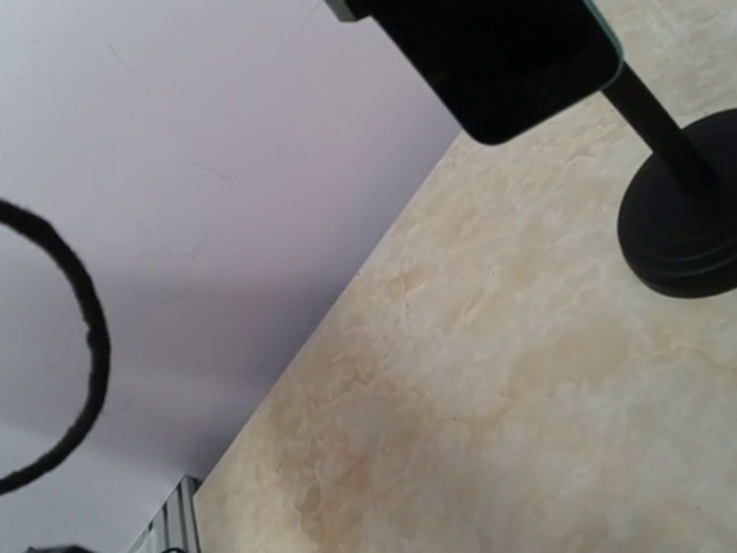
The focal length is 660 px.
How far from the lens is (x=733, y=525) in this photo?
0.735 ft

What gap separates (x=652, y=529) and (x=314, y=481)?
0.920ft

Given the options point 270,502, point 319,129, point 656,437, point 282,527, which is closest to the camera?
point 656,437

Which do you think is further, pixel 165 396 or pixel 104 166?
pixel 165 396

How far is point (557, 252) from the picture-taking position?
1.333ft

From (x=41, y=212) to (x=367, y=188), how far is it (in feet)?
1.038

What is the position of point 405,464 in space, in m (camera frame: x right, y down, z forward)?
(0.024, 0.118, 0.404)

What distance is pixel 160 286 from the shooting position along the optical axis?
62.0 cm

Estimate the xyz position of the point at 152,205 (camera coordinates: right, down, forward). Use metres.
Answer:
(-0.203, -0.067, 0.597)

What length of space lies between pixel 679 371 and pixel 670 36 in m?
0.271

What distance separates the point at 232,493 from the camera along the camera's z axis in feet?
1.867

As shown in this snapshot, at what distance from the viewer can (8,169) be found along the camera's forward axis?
1.790 ft

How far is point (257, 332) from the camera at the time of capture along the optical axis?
26.20 inches

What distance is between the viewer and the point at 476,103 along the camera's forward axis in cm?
25.1

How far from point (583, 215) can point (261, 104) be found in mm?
334

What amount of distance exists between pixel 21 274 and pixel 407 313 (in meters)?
0.364

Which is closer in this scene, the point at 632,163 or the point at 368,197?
the point at 632,163

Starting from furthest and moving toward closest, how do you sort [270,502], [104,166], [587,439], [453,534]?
[104,166] → [270,502] → [453,534] → [587,439]

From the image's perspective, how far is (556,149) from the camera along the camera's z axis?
471mm

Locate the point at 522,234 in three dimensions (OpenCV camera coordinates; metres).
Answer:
(0.107, -0.029, 0.447)

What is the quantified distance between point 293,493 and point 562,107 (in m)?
0.365

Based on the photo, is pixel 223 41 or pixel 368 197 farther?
pixel 368 197

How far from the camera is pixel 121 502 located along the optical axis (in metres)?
0.670
